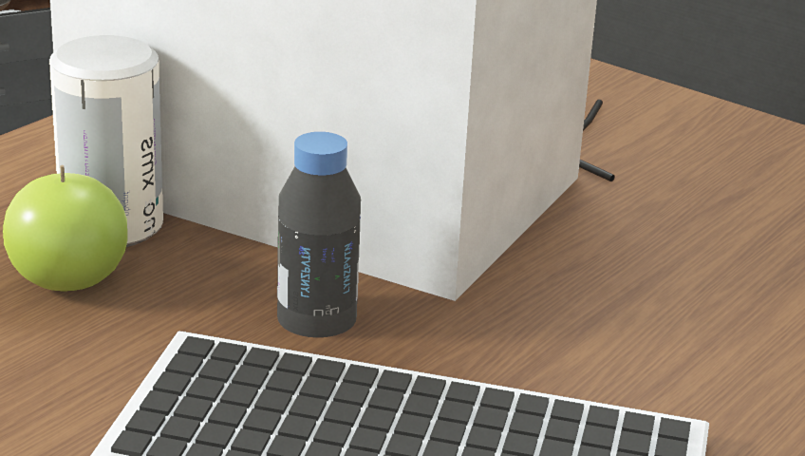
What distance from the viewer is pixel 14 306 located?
0.957 metres

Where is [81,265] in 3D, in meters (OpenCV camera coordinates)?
(-0.188, 0.022, 0.943)

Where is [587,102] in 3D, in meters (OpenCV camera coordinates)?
(0.145, -0.099, 1.264)

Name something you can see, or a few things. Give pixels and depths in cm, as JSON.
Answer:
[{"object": "can", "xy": [112, 123], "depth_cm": 97.9}]

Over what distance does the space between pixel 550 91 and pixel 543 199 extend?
0.082 meters

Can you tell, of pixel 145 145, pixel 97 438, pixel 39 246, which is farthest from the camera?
pixel 145 145

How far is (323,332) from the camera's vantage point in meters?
0.940

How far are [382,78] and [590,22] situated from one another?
201 millimetres

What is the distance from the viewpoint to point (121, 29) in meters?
1.022

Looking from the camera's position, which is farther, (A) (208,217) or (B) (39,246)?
(A) (208,217)

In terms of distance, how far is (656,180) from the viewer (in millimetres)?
1146

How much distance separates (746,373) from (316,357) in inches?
9.79

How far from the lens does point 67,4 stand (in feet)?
3.395

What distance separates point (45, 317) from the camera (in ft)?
3.108

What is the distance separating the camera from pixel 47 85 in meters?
2.529

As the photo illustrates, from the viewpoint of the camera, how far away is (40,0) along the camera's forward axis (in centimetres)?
266.5

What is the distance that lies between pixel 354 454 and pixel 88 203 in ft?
0.797

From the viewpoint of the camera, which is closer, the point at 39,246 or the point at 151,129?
the point at 39,246
